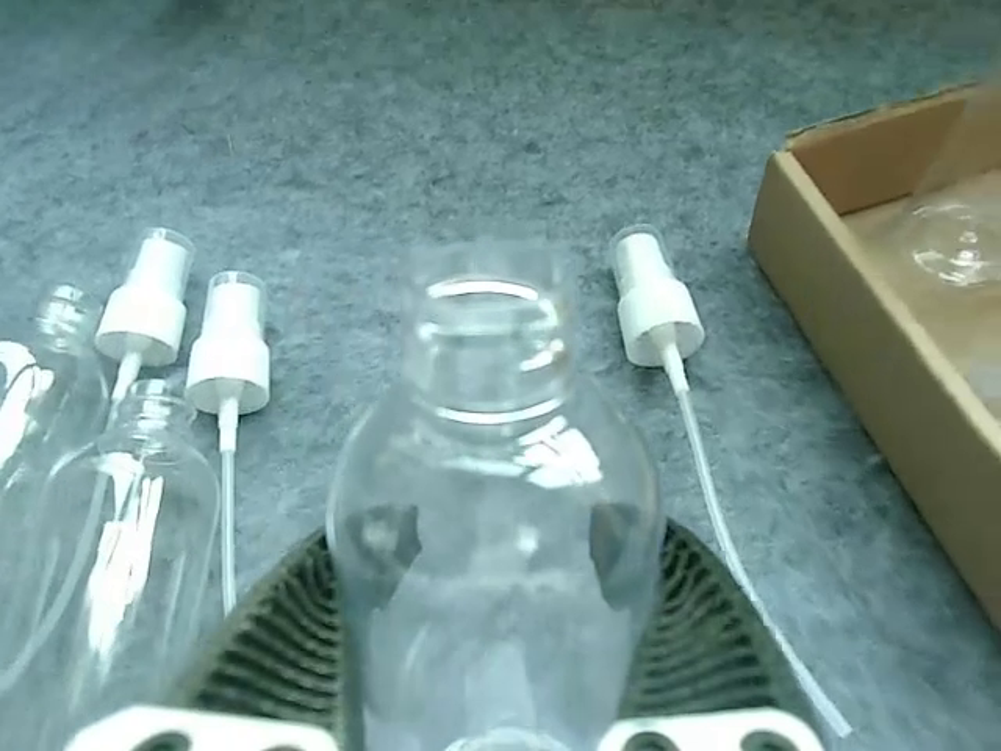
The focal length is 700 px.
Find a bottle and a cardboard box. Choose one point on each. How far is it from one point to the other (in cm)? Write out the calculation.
Bottle: at (127, 538), depth ≈ 19.2 cm
Cardboard box: at (895, 332), depth ≈ 17.2 cm
Difference across the image ≈ 20.5 cm
Depth difference = 19.2 − 17.2 = 2.0 cm
Total distance = √(difference across the image² + depth difference²) = √(20.5² + 2.0²) = 20.6 cm
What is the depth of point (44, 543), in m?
0.20
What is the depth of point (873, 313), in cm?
17.8
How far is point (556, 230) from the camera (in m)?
0.24
